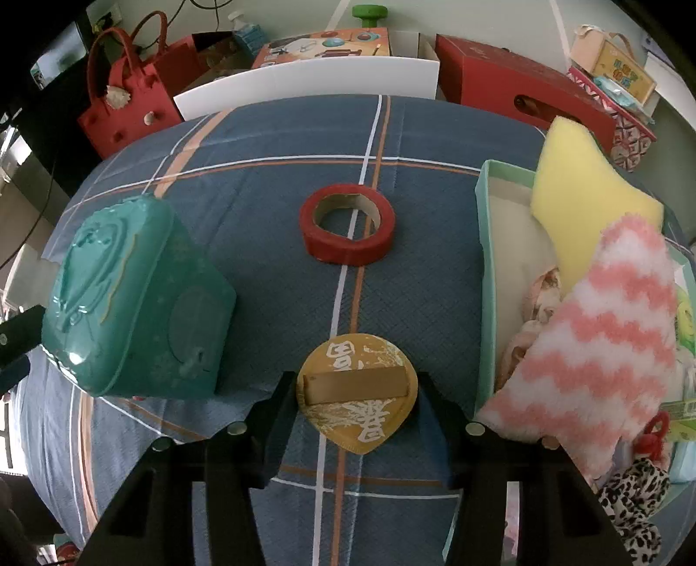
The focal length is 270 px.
In this image, the depth of pixel 302,291 is roughly 14.6 cm.
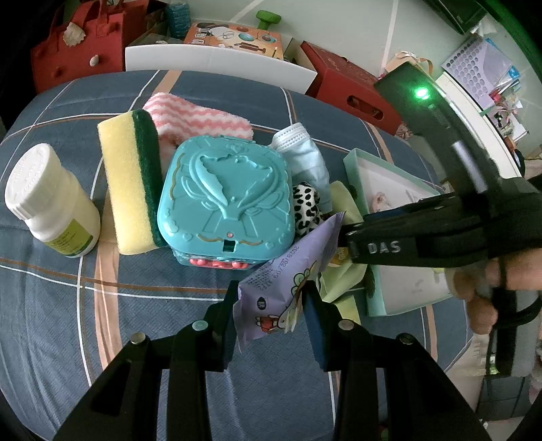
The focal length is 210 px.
In this image, the depth of pixel 370,91 is roughly 42.6 cm.
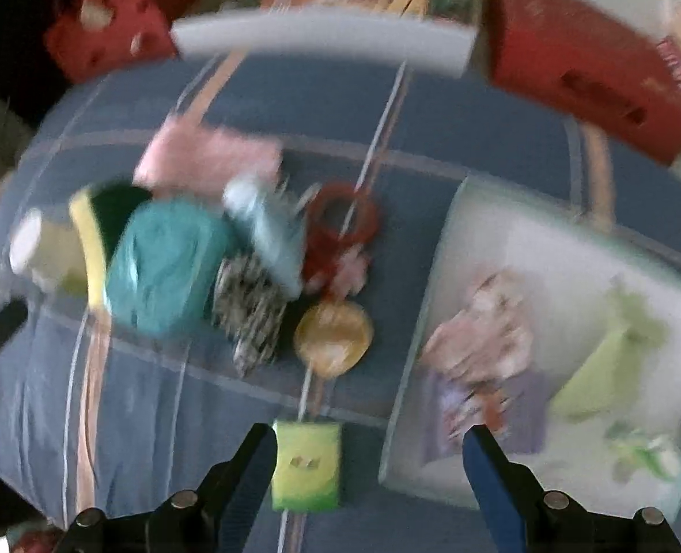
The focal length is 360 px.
In this image, the depth of pixel 351,366 is roughly 23.7 cm.
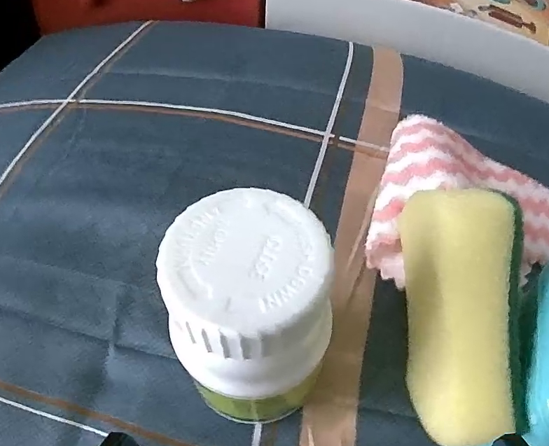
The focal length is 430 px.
In this image, the depth of pixel 9,114 is roughly 30.2 cm.
